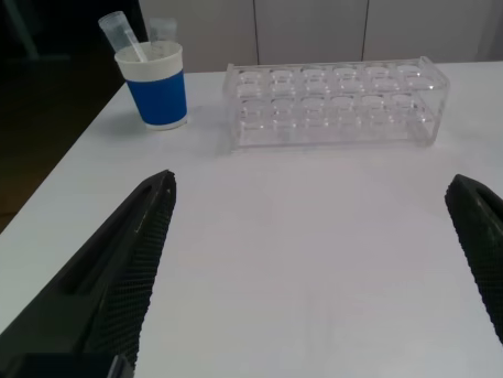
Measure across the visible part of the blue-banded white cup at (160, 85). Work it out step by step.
Real span ≈ 6.4 cm
Edges: (130, 91), (183, 82)
Span in pixels = √((183 − 130)² + (91 − 82)²) = 54 px
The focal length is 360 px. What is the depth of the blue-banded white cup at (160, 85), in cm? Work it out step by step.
Distance from the camera = focal length × real span ÷ span in pixels = 360 × 6.4 ÷ 54 = 42.7 cm
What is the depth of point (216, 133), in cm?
44.6
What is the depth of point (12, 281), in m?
0.286
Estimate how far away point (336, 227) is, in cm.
31.6
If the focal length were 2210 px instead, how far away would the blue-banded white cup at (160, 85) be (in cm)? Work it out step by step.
Distance from the camera = focal length × real span ÷ span in pixels = 2210 × 6.4 ÷ 54 = 261.9 cm
